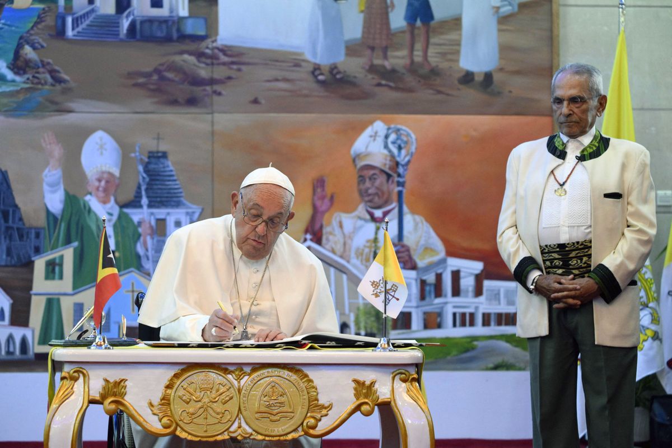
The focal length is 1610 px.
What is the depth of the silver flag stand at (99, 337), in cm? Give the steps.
Opposite edges: (88, 347), (112, 347)
Physical span ~ 7.9 cm
Span in the image = 112 - 88 = 24 px
Distance from the camera = focal length * physical span / span in the image = 1610 * 7.9 / 24 = 530.0 cm
